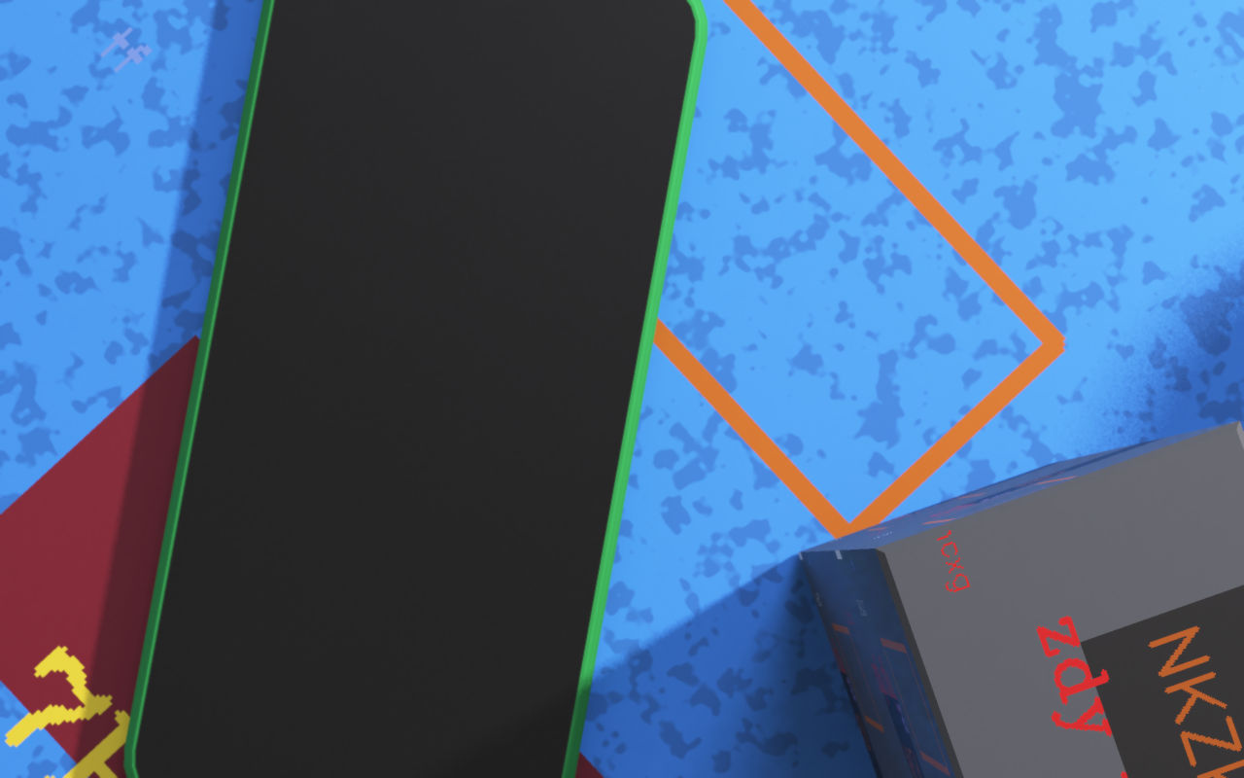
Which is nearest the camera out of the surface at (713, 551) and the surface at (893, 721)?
The surface at (893, 721) is nearer the lens.

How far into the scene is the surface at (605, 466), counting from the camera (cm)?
It's roughly 59.9 cm from the lens.

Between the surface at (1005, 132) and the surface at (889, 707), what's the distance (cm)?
About 14.0 cm apart.

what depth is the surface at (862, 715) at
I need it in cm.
It's roughly 58.1 cm from the lens.

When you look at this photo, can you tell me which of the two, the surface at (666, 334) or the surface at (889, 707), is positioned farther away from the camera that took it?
The surface at (666, 334) is the more distant one.

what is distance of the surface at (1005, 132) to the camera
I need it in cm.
It's about 61.0 cm away.

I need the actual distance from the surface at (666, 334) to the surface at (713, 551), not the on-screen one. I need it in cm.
That's roughly 3.5 cm.

